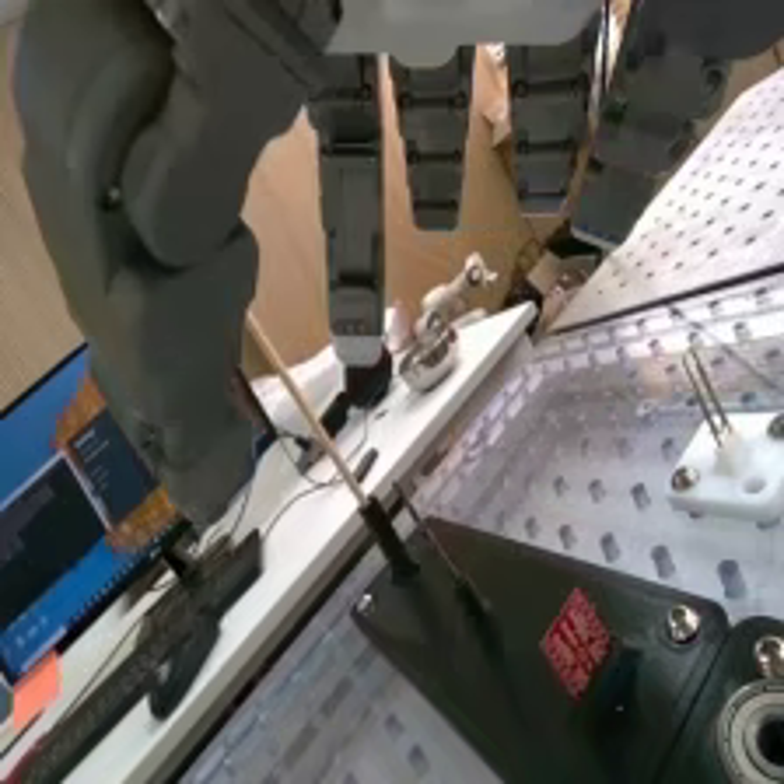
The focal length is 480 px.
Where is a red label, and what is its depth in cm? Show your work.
Pixel: (575, 642)
Edges: (553, 627), (602, 660)
Size in pixels = sqrt((602 - 553)^2 + (660 - 627)^2) = 59 px
Physical size: about 1.9 cm
Depth = focal length * physical size / size in pixels = 480 * 1.9 / 59 = 15.5 cm
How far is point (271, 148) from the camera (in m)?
2.56
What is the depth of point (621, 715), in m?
0.14
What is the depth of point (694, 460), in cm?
18.9
